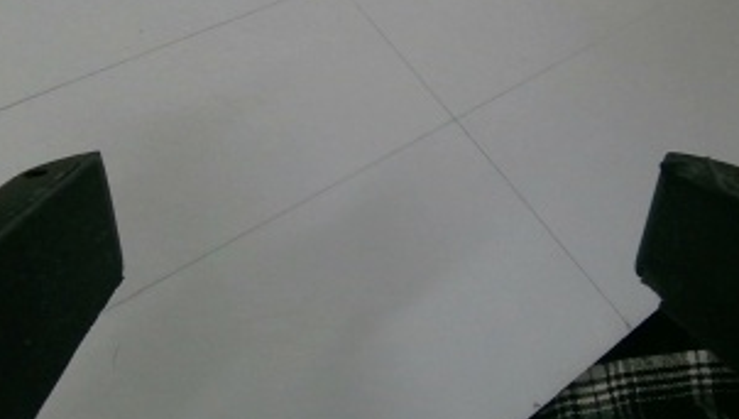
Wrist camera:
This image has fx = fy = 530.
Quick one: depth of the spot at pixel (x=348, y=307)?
I'd say 0.189 meters.
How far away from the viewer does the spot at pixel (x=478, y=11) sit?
The spot at pixel (x=478, y=11) sits about 0.265 meters away.
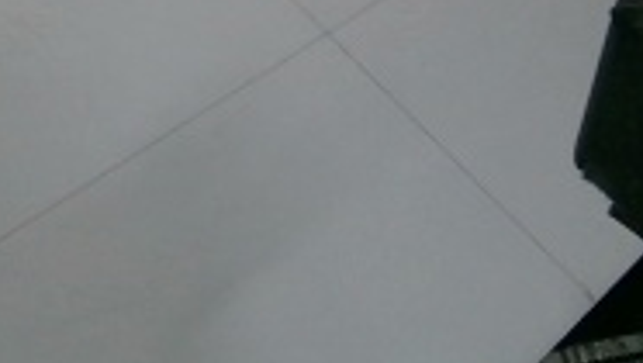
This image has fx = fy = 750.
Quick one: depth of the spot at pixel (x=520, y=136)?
I'd say 0.251 meters.
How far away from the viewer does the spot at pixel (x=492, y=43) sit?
The spot at pixel (x=492, y=43) sits about 0.265 meters away.
